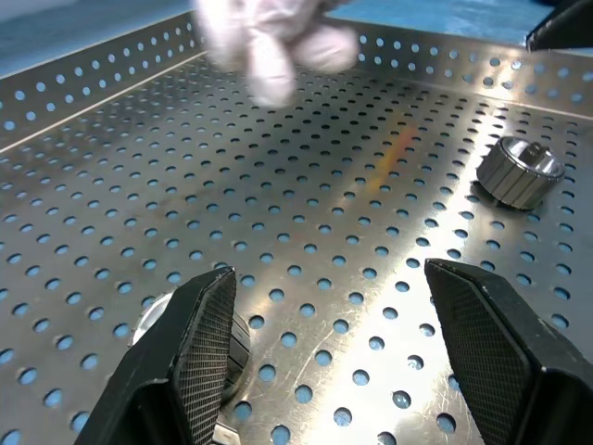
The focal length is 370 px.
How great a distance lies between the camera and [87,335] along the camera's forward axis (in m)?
0.15

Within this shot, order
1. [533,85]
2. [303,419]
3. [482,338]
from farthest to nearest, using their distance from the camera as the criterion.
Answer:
[533,85] → [303,419] → [482,338]

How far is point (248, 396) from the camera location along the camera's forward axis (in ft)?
0.42

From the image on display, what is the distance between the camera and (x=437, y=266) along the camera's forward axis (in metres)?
0.10

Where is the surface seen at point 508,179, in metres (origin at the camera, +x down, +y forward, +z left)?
(-0.025, 0.195, -0.113)

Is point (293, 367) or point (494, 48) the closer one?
point (293, 367)

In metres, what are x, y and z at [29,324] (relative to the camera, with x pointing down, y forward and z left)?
(0.042, 0.151, 0.113)

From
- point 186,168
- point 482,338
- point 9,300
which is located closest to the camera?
point 482,338

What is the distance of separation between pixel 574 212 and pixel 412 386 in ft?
0.46

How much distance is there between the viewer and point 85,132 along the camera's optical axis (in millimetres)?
256

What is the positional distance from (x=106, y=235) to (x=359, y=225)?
131 mm

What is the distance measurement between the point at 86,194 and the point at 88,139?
0.06 m

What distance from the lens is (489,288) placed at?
0.247 feet

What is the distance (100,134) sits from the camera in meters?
0.25

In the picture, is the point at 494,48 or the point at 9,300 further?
the point at 494,48

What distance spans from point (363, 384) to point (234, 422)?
0.157 feet

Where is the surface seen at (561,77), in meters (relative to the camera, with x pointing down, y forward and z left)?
(-0.109, 0.263, -0.192)

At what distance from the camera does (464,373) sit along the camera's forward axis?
8.4 cm

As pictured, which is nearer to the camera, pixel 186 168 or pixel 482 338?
pixel 482 338

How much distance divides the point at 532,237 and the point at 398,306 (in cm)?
8.6

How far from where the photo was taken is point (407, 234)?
0.610 ft

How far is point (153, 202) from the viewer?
0.20 meters

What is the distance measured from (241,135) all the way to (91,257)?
0.404 feet
